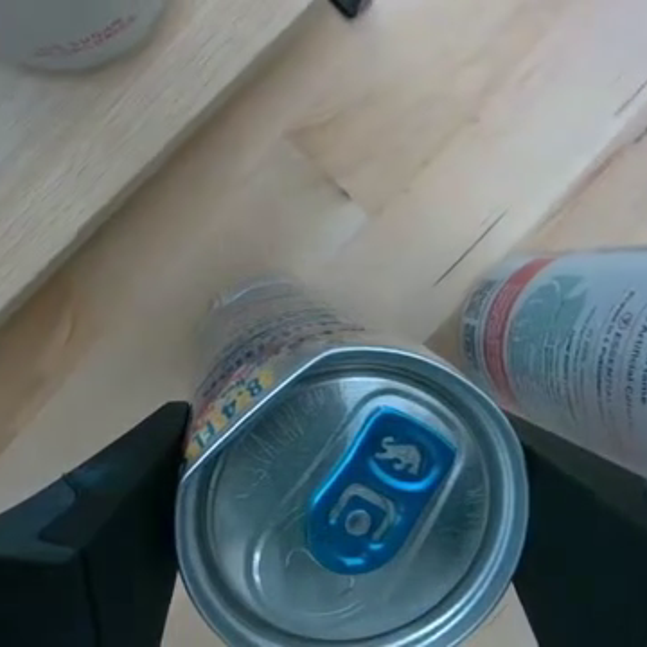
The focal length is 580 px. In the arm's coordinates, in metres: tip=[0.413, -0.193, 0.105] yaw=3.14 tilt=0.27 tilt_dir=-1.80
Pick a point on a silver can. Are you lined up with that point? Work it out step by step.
Silver can: pixel (353, 514)
Spot straight below the gripper: (337, 430)
Offset right in the image ≈ -0.001 m
Offset up in the image ≈ -0.006 m
Image right, in the arm's axes = (cos(yaw), sin(yaw)) = (cos(3.14), sin(3.14)) = (-1.000, 0.002)
Image up, in the arm's axes = (-sin(yaw), cos(yaw)) = (-0.002, -1.000)
Move = offset right × image right + offset up × image up = -0.001 × (-1.000, 0.002) + (-0.006) × (-0.002, -1.000) = (0.001, 0.006) m
Target = tip + move = (0.413, -0.193) + (0.001, 0.006) = (0.414, -0.187) m
Distance to move = √(0.001² + 0.006²) = 0.006 m
Lined up (within 0.02 m)? 0.006 < 0.02, so yes
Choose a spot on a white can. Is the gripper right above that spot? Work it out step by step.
White can: pixel (53, 35)
Spot straight below the gripper: (337, 430)
Offset right in the image ≈ -0.070 m
Offset up in the image ≈ 0.097 m
Image right, in the arm's axes = (cos(yaw), sin(yaw)) = (cos(3.14), sin(3.14)) = (-1.000, 0.002)
Image up, in the arm's axes = (-sin(yaw), cos(yaw)) = (-0.002, -1.000)
Move = offset right × image right + offset up × image up = -0.070 × (-1.000, 0.002) + 0.097 × (-0.002, -1.000) = (0.070, -0.097) m
Target = tip + move = (0.413, -0.193) + (0.070, -0.097) = (0.483, -0.290) m
Distance to move = √(0.070² + (-0.097)²) = 0.120 m
Lined up (within 0.02 m)? 0.120 ≥ 0.02, so no
